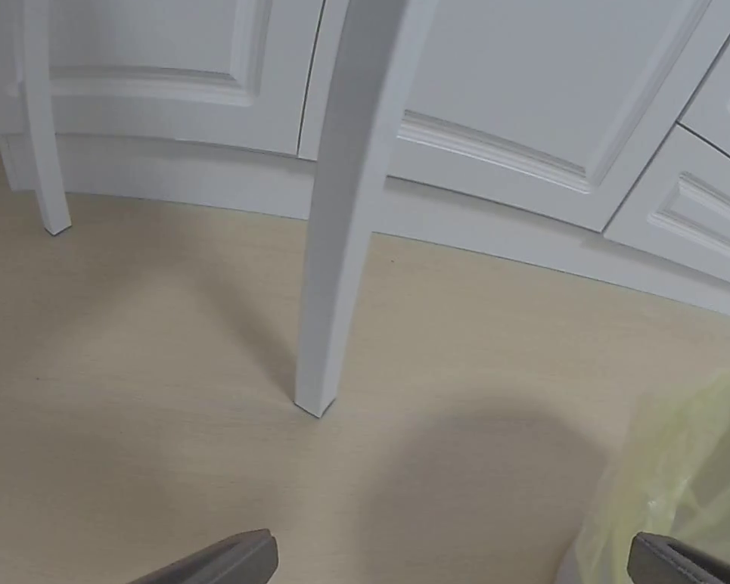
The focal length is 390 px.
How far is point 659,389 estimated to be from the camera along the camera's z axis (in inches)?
15.65

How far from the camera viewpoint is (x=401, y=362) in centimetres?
36.0

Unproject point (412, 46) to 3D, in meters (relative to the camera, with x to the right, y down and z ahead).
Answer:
(0.014, -0.094, 0.139)

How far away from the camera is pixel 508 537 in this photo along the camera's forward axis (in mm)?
247

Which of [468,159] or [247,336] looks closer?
[247,336]

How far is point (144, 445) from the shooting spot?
260 mm

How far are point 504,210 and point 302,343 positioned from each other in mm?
335

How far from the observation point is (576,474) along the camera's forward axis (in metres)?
0.296

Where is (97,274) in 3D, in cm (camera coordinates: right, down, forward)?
(-27.0, -2.4, 37.0)

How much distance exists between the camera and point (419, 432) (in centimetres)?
30.7

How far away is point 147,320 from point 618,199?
54.7 cm

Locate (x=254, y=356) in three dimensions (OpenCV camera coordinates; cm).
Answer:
(-9.5, 5.3, 33.5)

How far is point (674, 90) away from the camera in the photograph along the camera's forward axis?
331 mm

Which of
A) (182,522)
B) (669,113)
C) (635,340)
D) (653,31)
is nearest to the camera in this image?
(182,522)

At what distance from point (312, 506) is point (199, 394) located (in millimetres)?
125

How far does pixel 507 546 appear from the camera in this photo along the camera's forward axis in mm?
242

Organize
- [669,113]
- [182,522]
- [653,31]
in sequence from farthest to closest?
[669,113]
[653,31]
[182,522]

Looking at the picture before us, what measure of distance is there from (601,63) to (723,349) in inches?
21.37

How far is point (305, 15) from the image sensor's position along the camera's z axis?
32.7cm

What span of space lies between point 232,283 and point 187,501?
0.704ft

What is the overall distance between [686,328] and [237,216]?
0.705m

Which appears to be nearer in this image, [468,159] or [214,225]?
[468,159]

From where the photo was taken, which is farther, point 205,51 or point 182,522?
point 205,51
